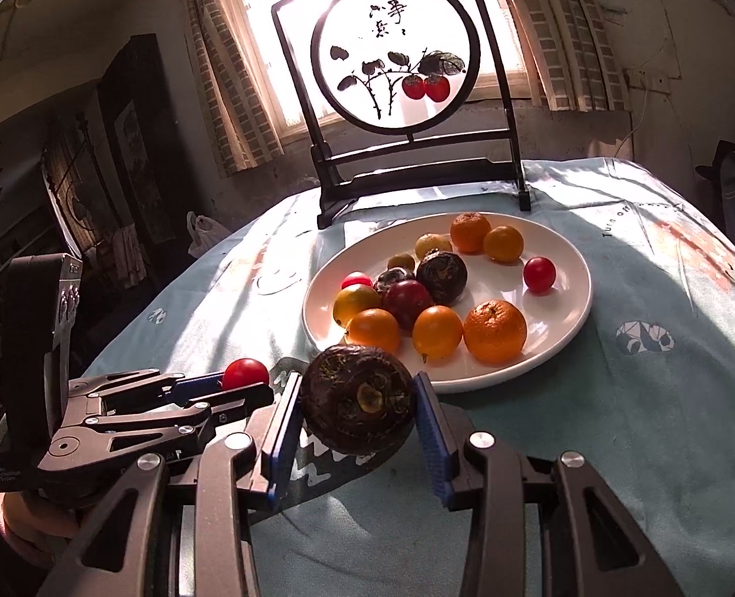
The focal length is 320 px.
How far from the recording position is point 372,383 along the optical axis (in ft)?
0.35

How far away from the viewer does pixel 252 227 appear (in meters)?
0.65

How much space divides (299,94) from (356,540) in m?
0.62

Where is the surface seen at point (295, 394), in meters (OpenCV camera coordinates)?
(-0.025, 0.033, 0.104)

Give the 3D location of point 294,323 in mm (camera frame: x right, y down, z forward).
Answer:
(-77, 26, 325)

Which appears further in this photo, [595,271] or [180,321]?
[180,321]

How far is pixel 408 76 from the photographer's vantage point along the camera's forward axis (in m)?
0.41

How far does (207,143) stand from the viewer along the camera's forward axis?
1324 mm

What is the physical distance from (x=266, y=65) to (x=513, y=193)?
1.22 m

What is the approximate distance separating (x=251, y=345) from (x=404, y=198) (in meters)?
0.40

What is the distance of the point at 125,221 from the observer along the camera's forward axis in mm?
1620

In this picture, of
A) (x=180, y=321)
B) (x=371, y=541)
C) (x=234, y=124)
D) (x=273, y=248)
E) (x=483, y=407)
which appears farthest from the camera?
(x=234, y=124)

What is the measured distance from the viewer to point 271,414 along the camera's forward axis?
9.3cm

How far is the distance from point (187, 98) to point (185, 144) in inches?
10.64

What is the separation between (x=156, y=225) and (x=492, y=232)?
1.87 metres

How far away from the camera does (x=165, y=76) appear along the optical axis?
43.86 inches

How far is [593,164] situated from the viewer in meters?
0.48

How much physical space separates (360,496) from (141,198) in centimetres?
199.2

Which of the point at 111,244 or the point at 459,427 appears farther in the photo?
the point at 111,244

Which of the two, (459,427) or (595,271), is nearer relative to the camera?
(459,427)

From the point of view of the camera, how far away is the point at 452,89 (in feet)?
1.27

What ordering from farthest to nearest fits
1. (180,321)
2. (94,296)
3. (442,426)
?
1. (94,296)
2. (180,321)
3. (442,426)

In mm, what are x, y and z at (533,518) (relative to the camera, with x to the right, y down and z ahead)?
(85, 110, 113)
